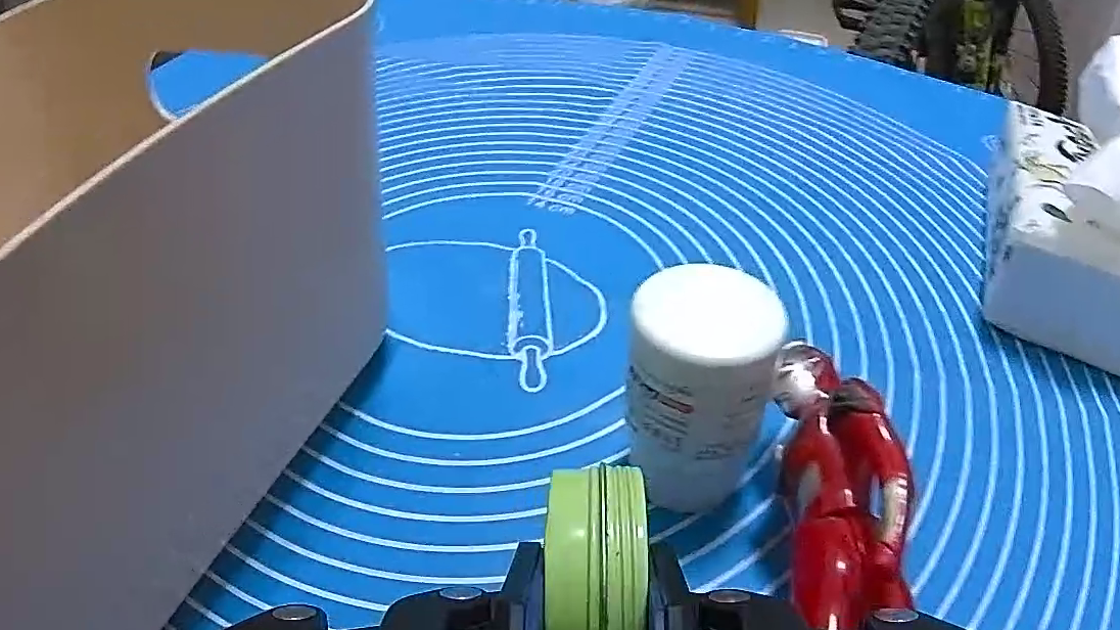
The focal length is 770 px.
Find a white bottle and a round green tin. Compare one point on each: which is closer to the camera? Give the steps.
White bottle: at (704, 411), depth: about 17.5 cm
Round green tin: at (596, 580), depth: about 12.2 cm
Compare the depths: 12.2 < 17.5
Closer to the camera: round green tin
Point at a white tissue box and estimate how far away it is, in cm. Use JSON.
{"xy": [1103, 254], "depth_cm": 22.5}
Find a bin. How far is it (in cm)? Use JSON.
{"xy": [40, 325], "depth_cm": 10.1}
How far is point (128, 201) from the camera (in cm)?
11.2
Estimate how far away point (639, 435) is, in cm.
19.3
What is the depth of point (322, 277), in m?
0.189
